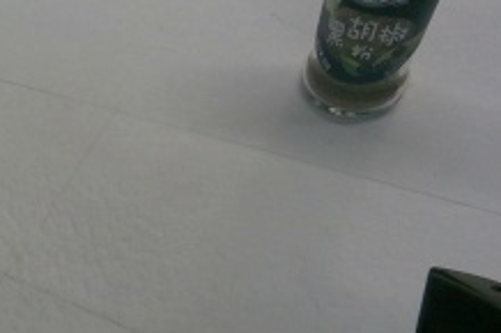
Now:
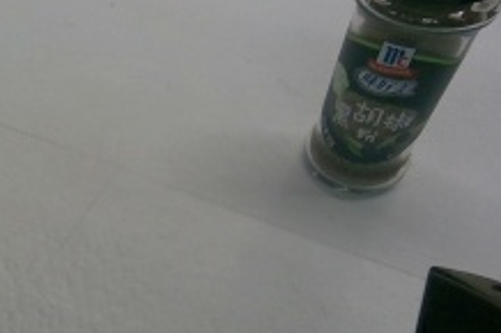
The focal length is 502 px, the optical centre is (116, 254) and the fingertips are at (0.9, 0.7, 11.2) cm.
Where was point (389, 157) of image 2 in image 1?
[386, 74]
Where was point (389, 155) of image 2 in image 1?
[386, 72]
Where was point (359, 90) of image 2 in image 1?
[352, 4]
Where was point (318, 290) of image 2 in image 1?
[320, 212]
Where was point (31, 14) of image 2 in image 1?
out of view
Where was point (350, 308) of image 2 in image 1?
[353, 227]
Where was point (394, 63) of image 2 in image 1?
out of view
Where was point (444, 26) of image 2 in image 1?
out of view
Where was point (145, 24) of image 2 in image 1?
out of view
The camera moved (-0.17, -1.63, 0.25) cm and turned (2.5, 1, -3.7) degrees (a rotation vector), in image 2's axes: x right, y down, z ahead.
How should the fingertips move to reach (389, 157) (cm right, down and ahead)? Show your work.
In image 1: (386, 74)
Lens distortion: small
Corrected for the turn = (386, 74) rotated by (-2.5, -1, 3.7) degrees = (381, 117)
Parallax in y = 117 − 157 = -40 px
Pixels from centre = 117 − 254 = -137 px
Depth = (focal length × move down − pixels from centre × move ahead) ÷ parallax = (502 × (-1.63) − (-137) × 0.25) ÷ (-40) = (-818.26 − (-34.25)) ÷ (-40) = -784.01 ÷ (-40) = 19.6 cm
Right of the camera = (x − centre x) × depth ÷ focal length = (389 − 116) × 19.6 ÷ 502 = 10.7 cm
Down from the camera = (y − centre y) × depth ÷ focal length = (157 − 254) × 19.6 ÷ 502 = -3.8 cm
Offset = (right, down, depth) − fingertips = (10.7, -3.8, 19.6) − (0.9, 0.7, 11.2) = (9.8, -4.5, 8.4) cm
Between the fingers? no
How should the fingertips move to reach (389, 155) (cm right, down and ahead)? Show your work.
In image 1: (386, 72)
Lens distortion: small
Corrected for the turn = (386, 72) rotated by (-2.5, -1, 3.7) degrees = (381, 115)
Parallax in y = 115 − 155 = -40 px
Pixels from centre = 115 − 254 = -139 px
Depth = (focal length × move down − pixels from centre × move ahead) ÷ parallax = (502 × (-1.63) − (-139) × 0.25) ÷ (-40) = (-818.26 − (-34.75)) ÷ (-40) = -783.51 ÷ (-40) = 19.6 cm
Right of the camera = (x − centre x) × depth ÷ focal length = (389 − 116) × 19.6 ÷ 502 = 10.7 cm
Down from the camera = (y − centre y) × depth ÷ focal length = (155 − 254) × 19.6 ÷ 502 = -3.9 cm
Offset = (right, down, depth) − fingertips = (10.7, -3.9, 19.6) − (0.9, 0.7, 11.2) = (9.8, -4.6, 8.4) cm
Between the fingers? no
